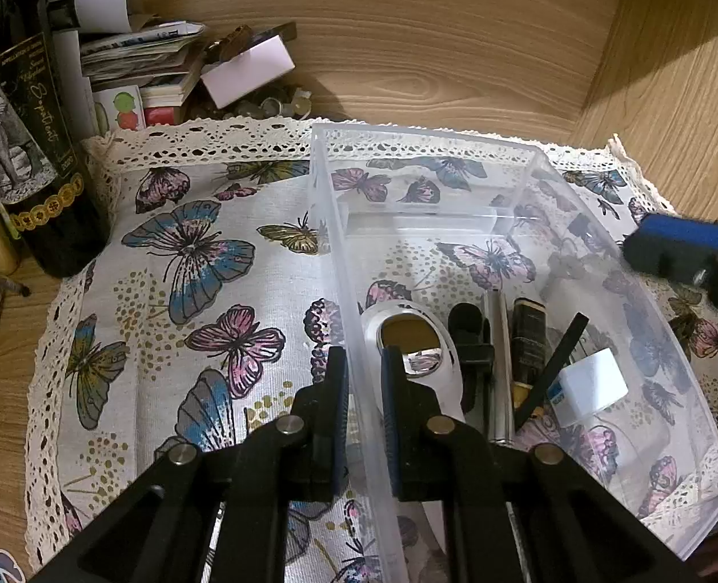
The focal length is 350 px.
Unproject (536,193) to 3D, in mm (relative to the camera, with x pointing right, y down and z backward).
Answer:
(127, -68, -221)

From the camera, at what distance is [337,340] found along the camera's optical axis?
0.597 feet

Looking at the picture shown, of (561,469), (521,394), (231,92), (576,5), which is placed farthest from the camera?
(576,5)

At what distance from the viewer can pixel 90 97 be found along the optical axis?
0.157 meters

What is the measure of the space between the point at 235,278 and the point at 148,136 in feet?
0.442

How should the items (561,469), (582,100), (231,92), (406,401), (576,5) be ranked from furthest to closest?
1. (582,100)
2. (576,5)
3. (231,92)
4. (406,401)
5. (561,469)

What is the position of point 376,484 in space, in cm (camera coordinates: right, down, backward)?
(0.5, 5.3, -8.6)

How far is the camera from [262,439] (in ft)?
0.247

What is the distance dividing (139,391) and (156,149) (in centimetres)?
17.8

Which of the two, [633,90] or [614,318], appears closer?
[614,318]

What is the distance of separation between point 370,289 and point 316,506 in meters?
0.127

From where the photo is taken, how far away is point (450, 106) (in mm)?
374

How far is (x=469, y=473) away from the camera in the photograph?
2.49 inches

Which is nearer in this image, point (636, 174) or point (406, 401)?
point (406, 401)

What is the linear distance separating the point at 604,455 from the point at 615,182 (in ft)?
1.245

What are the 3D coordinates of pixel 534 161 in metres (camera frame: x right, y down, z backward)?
(0.125, -0.091, -0.214)

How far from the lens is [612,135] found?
0.362m

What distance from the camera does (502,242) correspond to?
0.848 ft

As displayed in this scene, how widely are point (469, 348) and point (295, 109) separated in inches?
9.34

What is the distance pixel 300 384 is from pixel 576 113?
0.532m

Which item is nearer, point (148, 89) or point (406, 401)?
point (406, 401)

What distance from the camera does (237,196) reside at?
0.239 m

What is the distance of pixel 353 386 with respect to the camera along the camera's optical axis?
0.105 m
